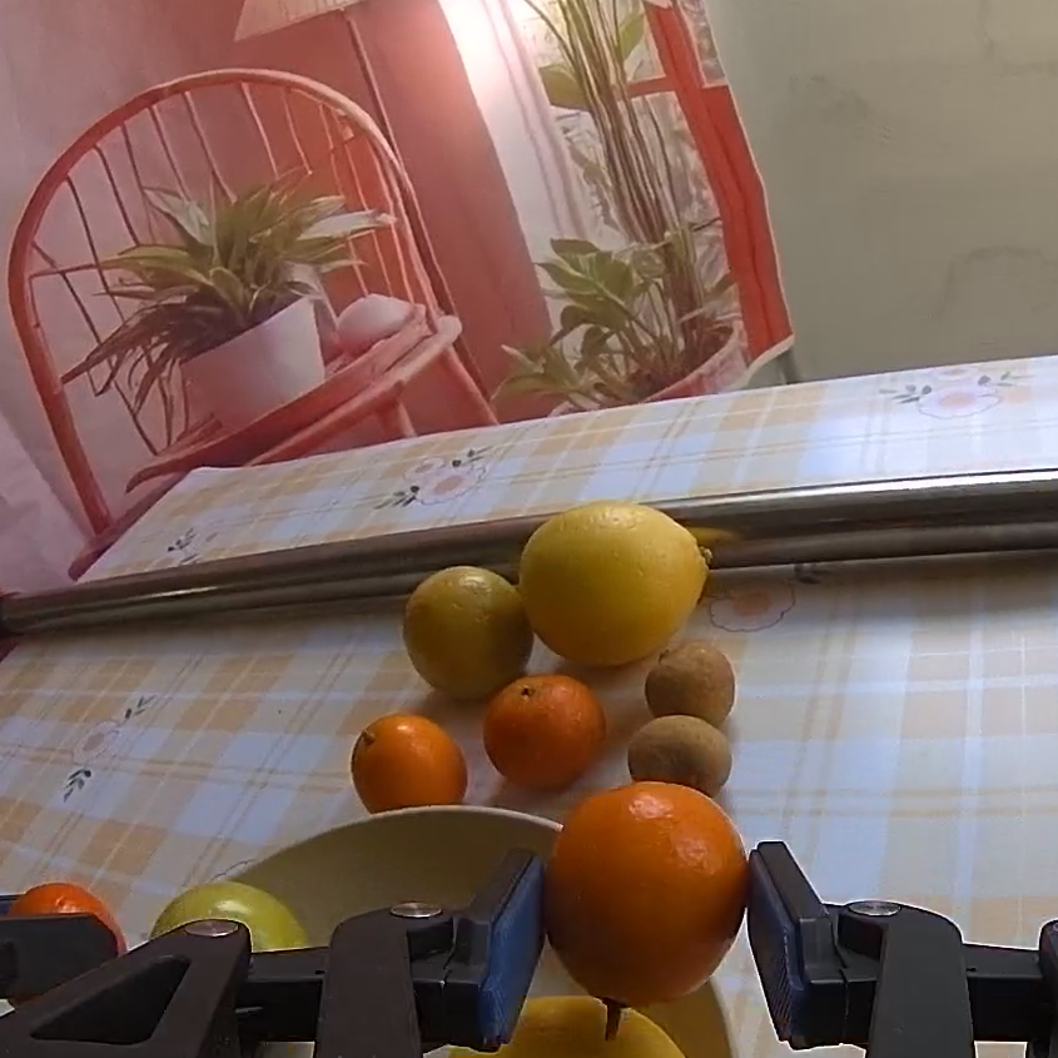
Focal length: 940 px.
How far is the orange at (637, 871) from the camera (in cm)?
13.3
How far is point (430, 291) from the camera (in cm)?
89.4
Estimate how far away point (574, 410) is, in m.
1.07
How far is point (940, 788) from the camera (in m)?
0.25
